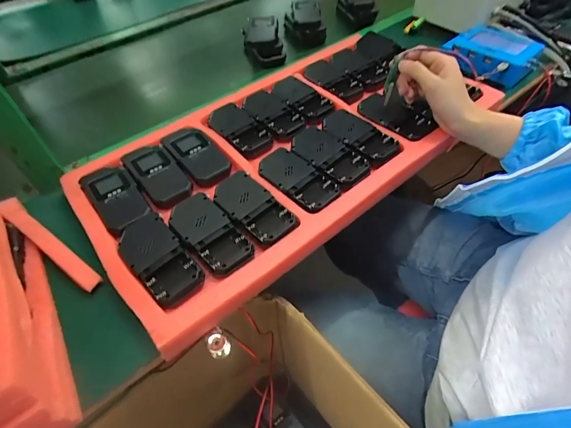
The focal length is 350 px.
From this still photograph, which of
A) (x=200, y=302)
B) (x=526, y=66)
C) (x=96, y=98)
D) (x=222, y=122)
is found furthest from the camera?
(x=96, y=98)

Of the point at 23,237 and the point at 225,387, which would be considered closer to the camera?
the point at 23,237

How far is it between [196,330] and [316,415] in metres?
0.361

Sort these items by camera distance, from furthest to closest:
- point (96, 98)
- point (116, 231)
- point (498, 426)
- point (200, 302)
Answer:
1. point (96, 98)
2. point (116, 231)
3. point (200, 302)
4. point (498, 426)

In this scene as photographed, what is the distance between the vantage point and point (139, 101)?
977 mm

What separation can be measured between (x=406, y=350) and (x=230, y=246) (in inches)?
12.36

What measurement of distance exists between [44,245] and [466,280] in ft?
1.840

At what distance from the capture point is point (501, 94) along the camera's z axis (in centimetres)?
53.6

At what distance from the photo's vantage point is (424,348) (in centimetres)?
51.6

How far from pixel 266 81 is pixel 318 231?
318mm

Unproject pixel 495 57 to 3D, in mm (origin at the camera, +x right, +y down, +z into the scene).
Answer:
(355, -264, 597)

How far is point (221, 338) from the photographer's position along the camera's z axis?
352 millimetres

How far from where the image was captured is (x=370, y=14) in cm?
78.4

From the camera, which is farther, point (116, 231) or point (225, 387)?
point (225, 387)

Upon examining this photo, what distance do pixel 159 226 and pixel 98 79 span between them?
2.218 ft

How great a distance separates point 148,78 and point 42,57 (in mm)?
225

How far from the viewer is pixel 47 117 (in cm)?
92.0

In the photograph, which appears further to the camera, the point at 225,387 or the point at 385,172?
the point at 225,387

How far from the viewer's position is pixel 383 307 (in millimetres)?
627

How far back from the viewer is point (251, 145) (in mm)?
487

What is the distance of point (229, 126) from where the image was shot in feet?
1.686

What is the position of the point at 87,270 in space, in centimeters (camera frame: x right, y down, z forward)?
(-22.0, 6.3, 39.2)

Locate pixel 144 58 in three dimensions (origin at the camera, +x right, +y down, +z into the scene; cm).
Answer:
(-32.7, -36.1, 82.0)
